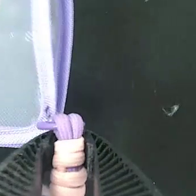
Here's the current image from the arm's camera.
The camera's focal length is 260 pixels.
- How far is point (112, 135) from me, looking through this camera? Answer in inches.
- 11.4 inches
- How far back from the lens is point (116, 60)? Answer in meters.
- 0.293 meters
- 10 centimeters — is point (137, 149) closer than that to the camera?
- no
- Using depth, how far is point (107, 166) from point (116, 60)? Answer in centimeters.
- 20.2 centimeters
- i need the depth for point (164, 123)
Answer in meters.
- 0.303 meters
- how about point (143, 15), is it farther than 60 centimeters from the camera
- no
